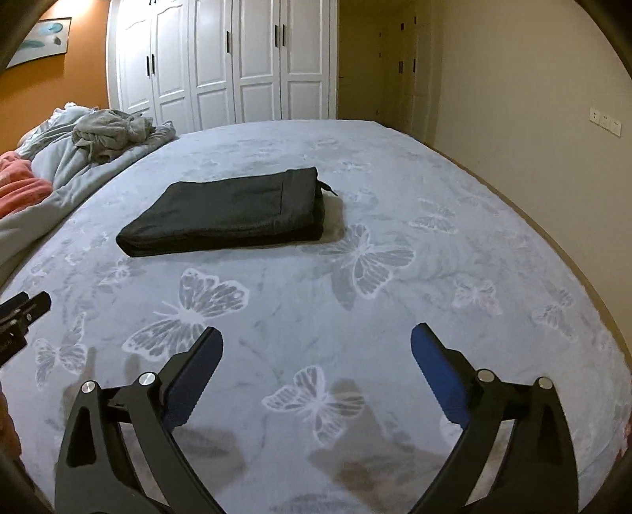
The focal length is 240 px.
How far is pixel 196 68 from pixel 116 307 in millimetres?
2318

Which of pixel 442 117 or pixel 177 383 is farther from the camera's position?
pixel 442 117

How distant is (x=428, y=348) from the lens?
0.09 metres

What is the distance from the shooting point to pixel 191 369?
7.8 centimetres

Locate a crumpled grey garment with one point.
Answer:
(111,133)

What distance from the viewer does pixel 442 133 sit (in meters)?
2.14

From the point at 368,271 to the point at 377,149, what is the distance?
0.57 m

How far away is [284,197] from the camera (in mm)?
326

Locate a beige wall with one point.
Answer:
(533, 99)

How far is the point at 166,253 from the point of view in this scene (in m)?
0.30

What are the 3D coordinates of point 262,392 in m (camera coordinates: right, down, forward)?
(-0.040, 0.102, 0.161)

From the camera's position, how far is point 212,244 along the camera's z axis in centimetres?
29.9

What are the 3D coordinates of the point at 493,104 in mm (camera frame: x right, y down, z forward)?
(1418, -1221, 1247)

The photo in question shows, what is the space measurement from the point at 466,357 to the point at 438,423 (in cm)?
6.8

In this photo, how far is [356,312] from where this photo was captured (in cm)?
22.2

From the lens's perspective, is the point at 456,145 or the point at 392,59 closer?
the point at 456,145

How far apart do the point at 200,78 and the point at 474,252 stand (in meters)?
2.40

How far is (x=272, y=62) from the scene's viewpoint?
5.050ft

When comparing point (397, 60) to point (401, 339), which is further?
point (397, 60)
